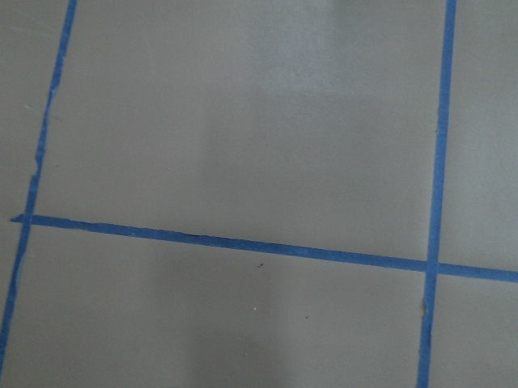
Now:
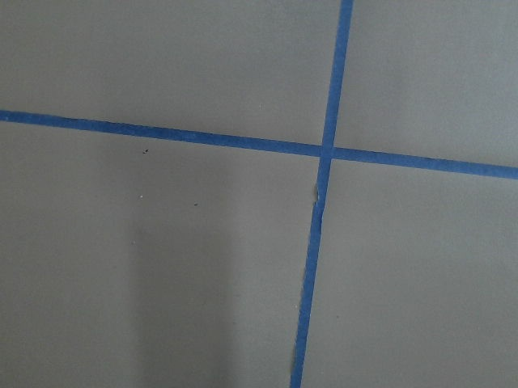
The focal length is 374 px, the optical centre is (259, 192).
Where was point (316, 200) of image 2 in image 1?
[425, 314]
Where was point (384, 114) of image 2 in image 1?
[484, 232]
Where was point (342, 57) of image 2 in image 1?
[440, 182]
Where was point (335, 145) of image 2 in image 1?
[439, 261]
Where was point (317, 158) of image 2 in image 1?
[423, 273]
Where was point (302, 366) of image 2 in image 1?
out of view
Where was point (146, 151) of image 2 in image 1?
[260, 265]
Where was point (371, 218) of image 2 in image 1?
[479, 333]
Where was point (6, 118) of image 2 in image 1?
[134, 233]
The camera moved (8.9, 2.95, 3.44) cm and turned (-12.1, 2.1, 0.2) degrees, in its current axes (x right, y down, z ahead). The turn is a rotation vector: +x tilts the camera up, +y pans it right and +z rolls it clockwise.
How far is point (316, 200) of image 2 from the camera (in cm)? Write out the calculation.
In image 1: (425, 314)
Lens distortion: small
Corrected for the turn = (425, 314) rotated by (12.1, -2.1, -0.2) degrees = (402, 229)
Parallax in x = 402 - 316 = 86 px
Pixels from centre = 402 - 259 = 143 px
Depth = (focal length * move right - pixels from centre * move ahead) / parallax = (374 * 8.9 - 143 * 3.44) / 86 = (3328.6 - 491.92) / 86 = 2836.68 / 86 = 33.0 cm
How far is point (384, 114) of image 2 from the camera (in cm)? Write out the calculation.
In image 1: (484, 232)
Lens distortion: small
Corrected for the turn = (484, 232) rotated by (12.1, -2.1, -0.2) degrees = (466, 152)
Parallax in x = 466 - 384 = 82 px
Pixels from centre = 466 - 259 = 207 px
Depth = (focal length * move right - pixels from centre * move ahead) / parallax = (374 * 8.9 - 207 * 3.44) / 82 = (3328.6 - 712.08) / 82 = 2616.52 / 82 = 31.9 cm
